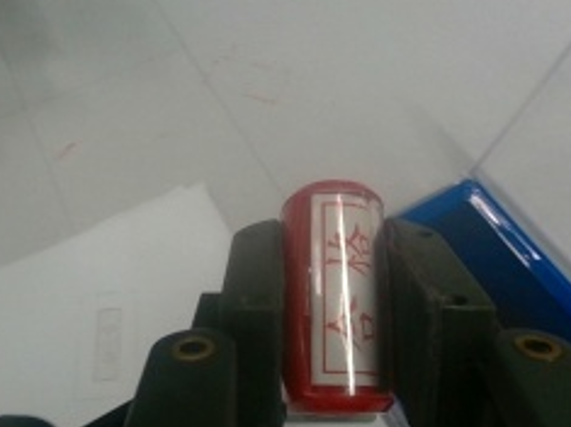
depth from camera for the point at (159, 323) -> 20.9 cm.
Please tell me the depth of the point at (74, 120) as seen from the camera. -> 27.4 cm.
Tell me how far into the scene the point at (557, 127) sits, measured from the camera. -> 26.1 cm.
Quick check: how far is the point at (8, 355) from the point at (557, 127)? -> 26.9 cm.
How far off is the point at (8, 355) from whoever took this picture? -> 20.5 cm.
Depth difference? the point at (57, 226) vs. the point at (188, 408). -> 18.0 cm.
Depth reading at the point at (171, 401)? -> 6.0 cm.
